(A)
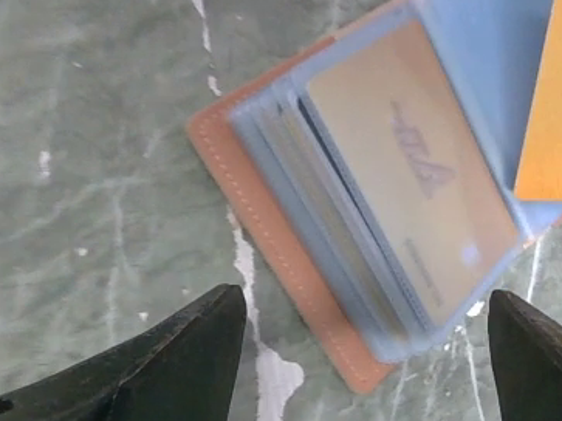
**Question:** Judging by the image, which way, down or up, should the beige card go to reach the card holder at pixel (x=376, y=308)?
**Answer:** down

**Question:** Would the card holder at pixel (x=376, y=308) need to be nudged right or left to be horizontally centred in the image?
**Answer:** left

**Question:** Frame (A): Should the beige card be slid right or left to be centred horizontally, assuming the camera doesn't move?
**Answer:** left

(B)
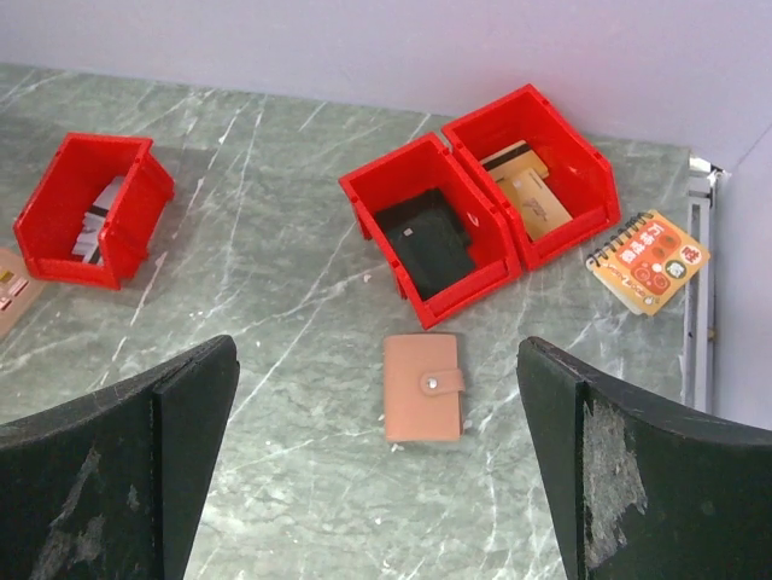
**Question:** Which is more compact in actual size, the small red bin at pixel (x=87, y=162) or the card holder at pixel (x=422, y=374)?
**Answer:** the card holder

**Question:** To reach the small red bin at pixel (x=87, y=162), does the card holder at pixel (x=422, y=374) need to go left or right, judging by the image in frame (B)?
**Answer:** left

